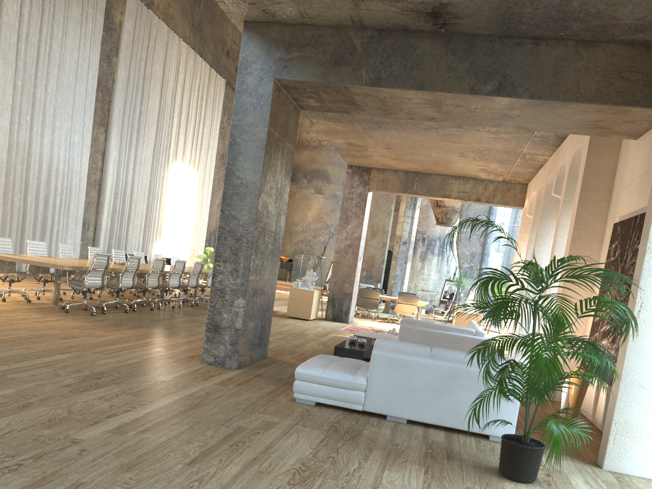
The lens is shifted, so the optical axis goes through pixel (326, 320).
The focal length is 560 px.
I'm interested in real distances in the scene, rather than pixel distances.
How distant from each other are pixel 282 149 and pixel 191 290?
36.9 ft

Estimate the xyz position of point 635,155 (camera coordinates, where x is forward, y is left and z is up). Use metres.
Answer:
(6.37, -3.53, 1.87)

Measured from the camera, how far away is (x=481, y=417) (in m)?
4.96

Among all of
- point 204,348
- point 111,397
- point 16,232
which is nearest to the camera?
point 111,397

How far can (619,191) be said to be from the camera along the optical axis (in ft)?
22.3

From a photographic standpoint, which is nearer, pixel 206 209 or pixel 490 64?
pixel 490 64

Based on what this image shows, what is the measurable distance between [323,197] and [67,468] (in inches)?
998

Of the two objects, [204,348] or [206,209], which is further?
[206,209]

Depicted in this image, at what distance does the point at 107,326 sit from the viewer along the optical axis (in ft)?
26.9

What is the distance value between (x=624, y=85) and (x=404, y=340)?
4.25m

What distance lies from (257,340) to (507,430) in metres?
3.30

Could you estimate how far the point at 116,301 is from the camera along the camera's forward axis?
1010 cm

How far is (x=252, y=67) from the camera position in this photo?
617 centimetres

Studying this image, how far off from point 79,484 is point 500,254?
161ft

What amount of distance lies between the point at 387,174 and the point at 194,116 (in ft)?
38.2

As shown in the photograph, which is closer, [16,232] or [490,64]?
[490,64]

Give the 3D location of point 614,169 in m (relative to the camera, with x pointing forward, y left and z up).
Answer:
(7.08, -3.65, 1.90)

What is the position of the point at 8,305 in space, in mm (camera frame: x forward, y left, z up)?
(8824, 5006, 234)

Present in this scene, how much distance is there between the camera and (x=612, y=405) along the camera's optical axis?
4.58 m

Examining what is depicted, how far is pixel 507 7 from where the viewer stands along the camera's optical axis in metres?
5.04

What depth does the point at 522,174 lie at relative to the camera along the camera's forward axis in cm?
1186

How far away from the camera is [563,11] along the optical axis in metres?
4.98

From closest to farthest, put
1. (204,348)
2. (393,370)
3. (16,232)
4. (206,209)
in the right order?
(393,370) < (204,348) < (16,232) < (206,209)
